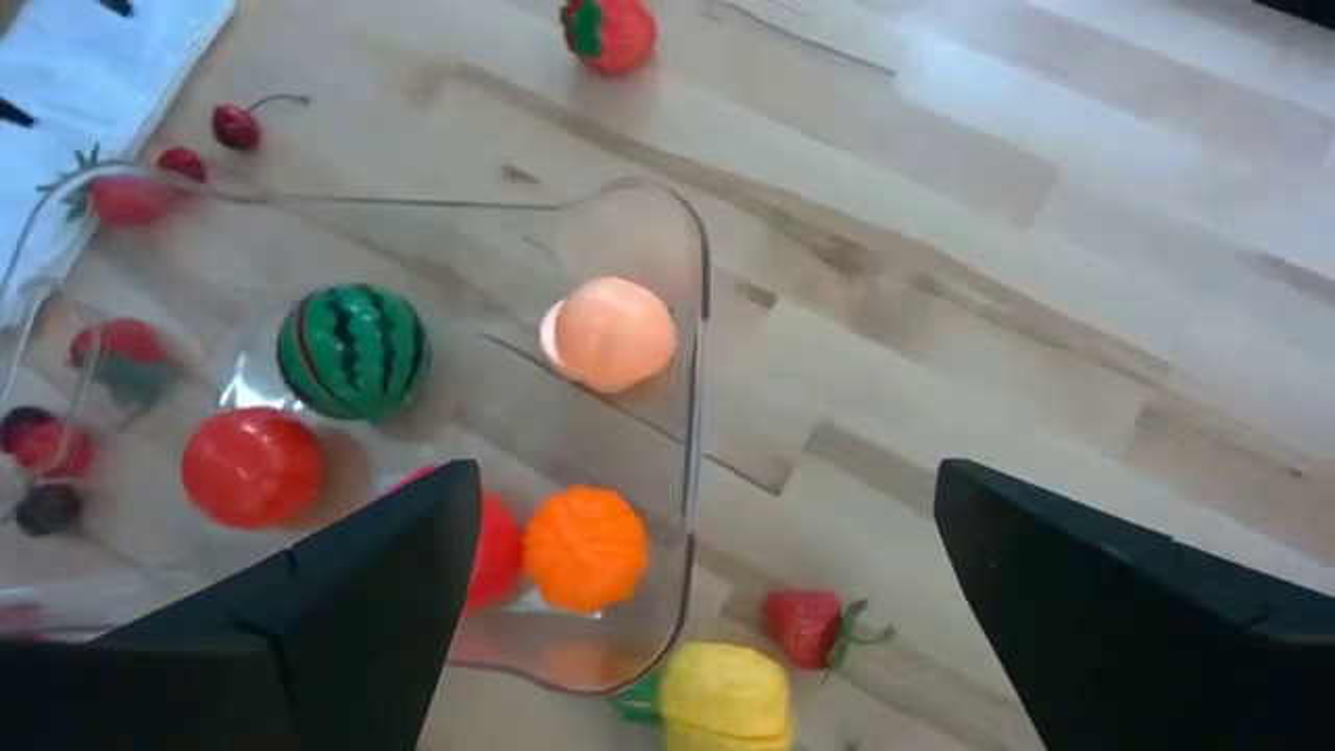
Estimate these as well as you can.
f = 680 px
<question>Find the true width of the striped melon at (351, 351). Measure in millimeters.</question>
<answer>61mm</answer>
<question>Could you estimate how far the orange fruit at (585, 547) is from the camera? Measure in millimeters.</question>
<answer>273mm</answer>
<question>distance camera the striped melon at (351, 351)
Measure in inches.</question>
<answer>11.0in</answer>
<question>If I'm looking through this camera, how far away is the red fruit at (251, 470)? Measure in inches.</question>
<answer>11.2in</answer>
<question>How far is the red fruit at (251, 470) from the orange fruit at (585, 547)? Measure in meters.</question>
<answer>0.146m</answer>
